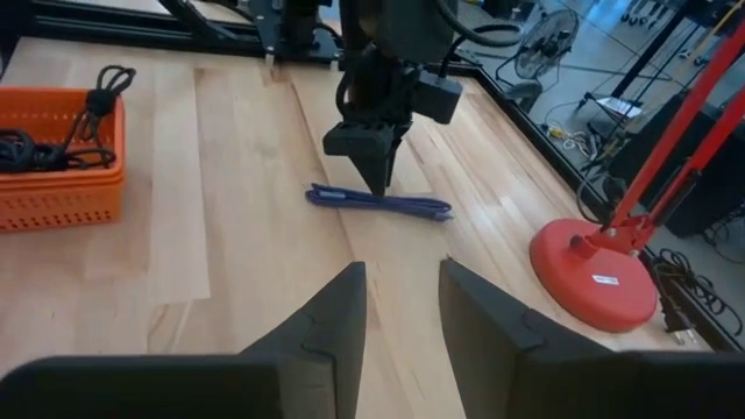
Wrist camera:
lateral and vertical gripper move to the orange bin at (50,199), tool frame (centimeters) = left 26; down 4
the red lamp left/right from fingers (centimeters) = right 24
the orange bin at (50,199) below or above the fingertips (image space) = above
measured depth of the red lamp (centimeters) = 42
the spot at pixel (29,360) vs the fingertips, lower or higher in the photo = lower
